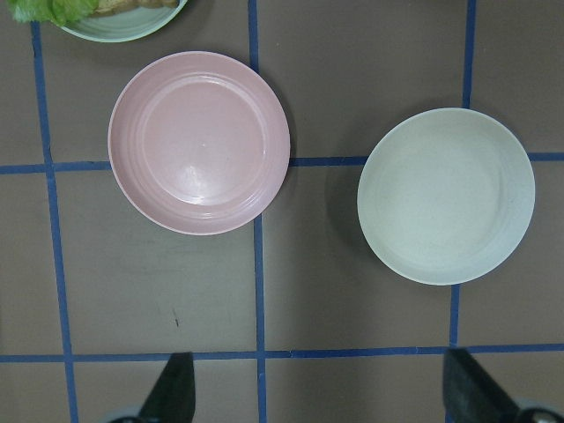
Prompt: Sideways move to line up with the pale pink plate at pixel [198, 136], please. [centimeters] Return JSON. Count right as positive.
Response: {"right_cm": -11}

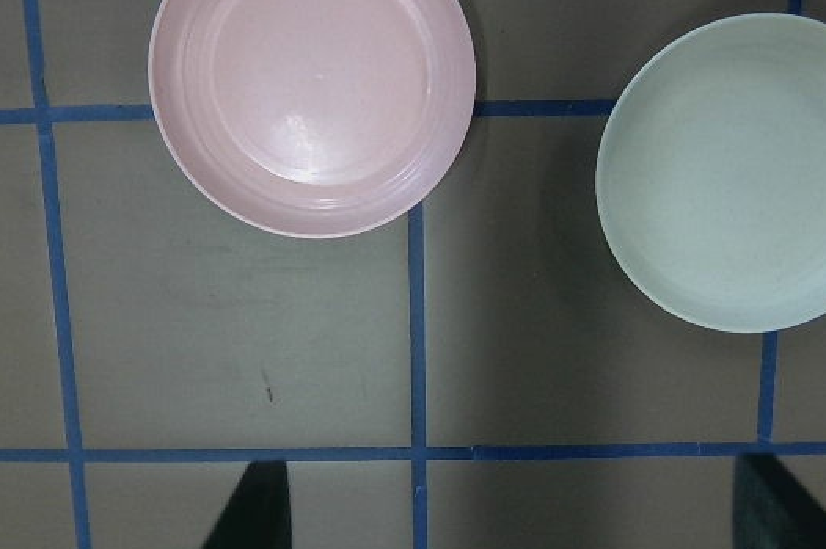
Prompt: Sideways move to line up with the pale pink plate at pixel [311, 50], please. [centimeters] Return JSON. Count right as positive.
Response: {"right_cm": -10}

